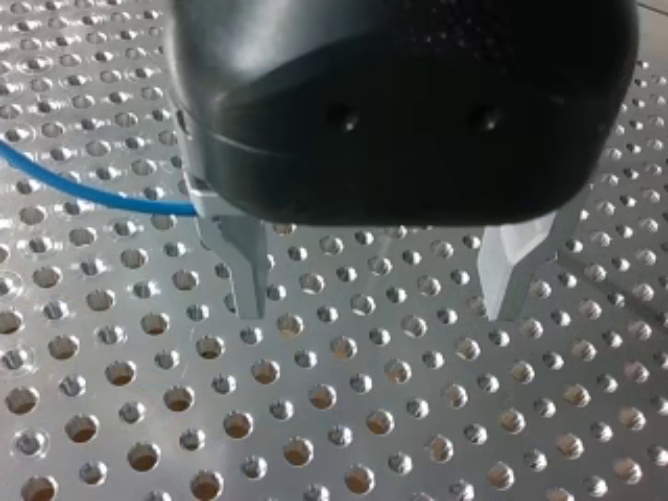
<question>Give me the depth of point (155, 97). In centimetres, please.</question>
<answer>It's roughly 27.6cm from the lens.</answer>
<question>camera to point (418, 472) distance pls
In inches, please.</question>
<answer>It's 7.4in away.</answer>
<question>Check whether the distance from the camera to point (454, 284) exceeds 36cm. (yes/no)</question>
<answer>no</answer>
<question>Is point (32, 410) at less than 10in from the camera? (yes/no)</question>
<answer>yes</answer>
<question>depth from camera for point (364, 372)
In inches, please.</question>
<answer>It's about 8.1in away.</answer>
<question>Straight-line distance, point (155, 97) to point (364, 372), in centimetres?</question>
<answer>Estimated: 15.4cm.</answer>
